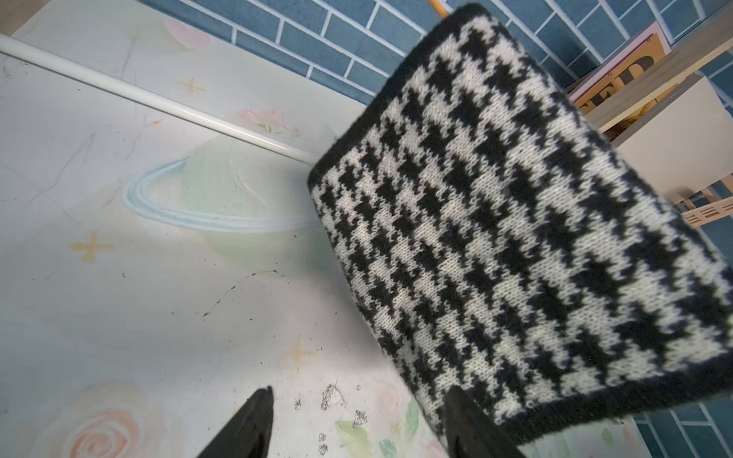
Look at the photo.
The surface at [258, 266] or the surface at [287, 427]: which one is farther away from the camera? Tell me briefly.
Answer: The surface at [258, 266], by depth.
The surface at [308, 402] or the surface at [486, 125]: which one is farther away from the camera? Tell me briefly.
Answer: The surface at [308, 402], by depth.
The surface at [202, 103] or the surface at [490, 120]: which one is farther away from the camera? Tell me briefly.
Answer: The surface at [202, 103], by depth.
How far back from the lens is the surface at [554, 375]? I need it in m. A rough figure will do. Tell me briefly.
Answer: Estimated at 0.15 metres.
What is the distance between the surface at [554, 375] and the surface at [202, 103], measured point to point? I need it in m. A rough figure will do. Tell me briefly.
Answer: Roughly 0.43 metres in a straight line.
